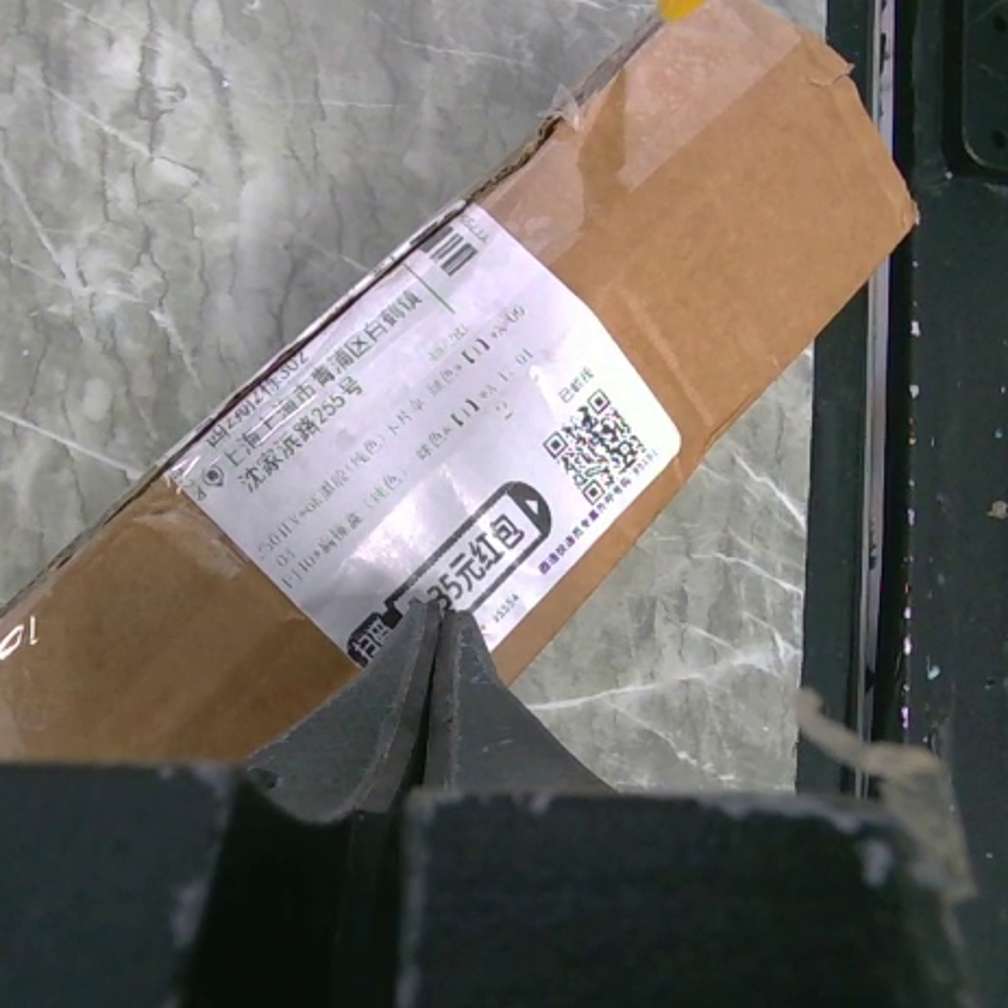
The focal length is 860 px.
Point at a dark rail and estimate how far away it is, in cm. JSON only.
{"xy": [1002, 545], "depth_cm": 28.3}
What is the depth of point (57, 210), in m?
0.206
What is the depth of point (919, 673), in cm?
27.2
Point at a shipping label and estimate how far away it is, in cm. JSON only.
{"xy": [434, 466], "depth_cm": 15.1}
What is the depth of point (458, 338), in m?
0.154
